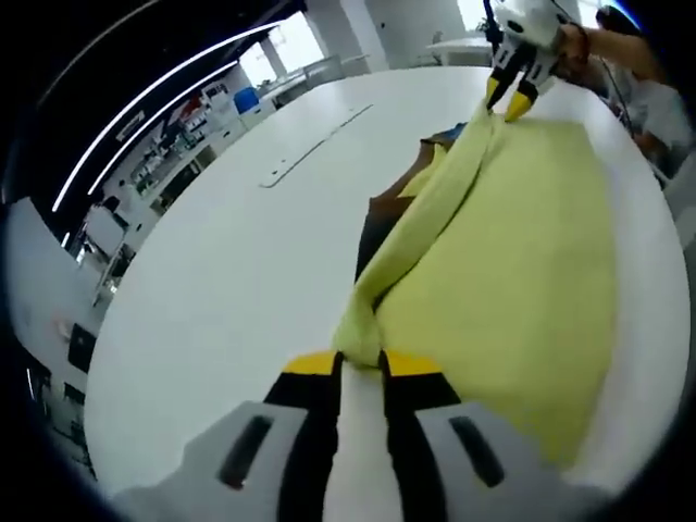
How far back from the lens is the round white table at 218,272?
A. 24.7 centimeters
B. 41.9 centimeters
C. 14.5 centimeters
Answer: A. 24.7 centimeters
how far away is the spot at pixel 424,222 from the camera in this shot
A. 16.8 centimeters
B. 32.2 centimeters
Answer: A. 16.8 centimeters
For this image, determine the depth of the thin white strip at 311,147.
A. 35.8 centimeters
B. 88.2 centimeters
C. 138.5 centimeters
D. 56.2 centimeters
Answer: A. 35.8 centimeters
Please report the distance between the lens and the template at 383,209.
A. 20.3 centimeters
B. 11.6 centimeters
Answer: A. 20.3 centimeters
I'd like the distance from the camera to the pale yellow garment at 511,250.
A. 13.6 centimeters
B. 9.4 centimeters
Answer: A. 13.6 centimeters
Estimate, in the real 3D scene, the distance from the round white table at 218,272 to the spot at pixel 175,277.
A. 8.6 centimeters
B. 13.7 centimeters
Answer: B. 13.7 centimeters
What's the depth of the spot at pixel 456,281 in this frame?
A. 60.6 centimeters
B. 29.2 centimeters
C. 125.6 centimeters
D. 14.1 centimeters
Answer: D. 14.1 centimeters
